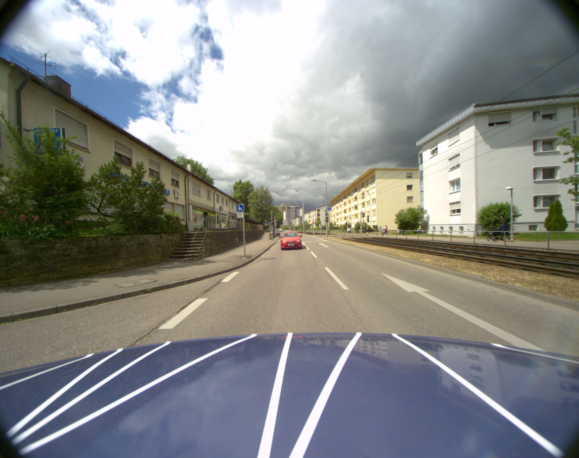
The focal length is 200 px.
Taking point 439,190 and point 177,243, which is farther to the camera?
point 439,190

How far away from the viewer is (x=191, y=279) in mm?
6781

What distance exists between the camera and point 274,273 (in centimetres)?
800

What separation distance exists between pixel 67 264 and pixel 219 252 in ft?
27.3

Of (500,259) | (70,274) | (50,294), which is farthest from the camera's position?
(500,259)

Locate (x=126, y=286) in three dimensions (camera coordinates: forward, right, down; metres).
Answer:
(5.91, -4.77, 1.60)

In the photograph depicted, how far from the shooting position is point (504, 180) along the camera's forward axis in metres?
20.3

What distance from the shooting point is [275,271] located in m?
8.52

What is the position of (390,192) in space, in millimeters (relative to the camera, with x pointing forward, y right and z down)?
(45893, 22460, -8684)

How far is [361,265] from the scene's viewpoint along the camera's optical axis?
8734 millimetres

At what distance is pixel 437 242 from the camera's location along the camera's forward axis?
18220 mm

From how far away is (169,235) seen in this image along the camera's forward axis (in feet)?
36.5

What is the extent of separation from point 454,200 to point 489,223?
546 centimetres

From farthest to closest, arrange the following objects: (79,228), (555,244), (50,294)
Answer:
(555,244) > (79,228) > (50,294)

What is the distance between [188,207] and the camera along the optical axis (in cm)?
2157

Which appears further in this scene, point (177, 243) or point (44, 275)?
point (177, 243)

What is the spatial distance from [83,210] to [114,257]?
1.85 metres

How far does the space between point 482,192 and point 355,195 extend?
4115 centimetres

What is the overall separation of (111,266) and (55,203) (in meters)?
2.47

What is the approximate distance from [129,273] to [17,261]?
269 centimetres

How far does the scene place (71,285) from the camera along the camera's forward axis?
19.5ft

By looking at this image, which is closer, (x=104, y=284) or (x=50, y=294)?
(x=50, y=294)

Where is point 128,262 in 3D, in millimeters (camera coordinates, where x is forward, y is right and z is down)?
(8027, -6411, 1243)
